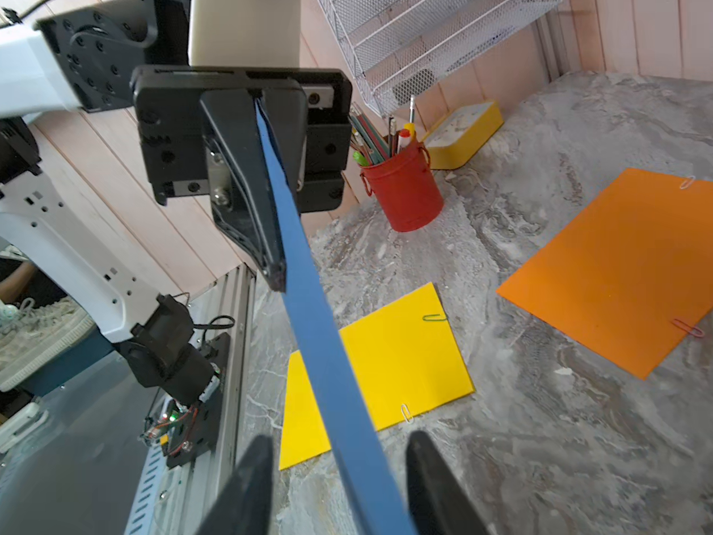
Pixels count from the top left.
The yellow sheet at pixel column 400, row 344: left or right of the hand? right
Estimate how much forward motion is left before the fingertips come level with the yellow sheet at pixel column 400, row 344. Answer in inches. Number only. 10.8
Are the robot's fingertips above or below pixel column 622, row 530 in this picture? above
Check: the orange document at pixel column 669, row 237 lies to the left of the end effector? no
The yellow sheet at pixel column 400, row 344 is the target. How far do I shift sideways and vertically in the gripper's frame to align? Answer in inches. right 2.4, then down 8.0
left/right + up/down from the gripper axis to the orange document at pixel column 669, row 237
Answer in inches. right 11.9, then down 2.7
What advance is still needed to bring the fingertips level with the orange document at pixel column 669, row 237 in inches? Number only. 10.1
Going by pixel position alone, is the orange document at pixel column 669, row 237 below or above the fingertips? above
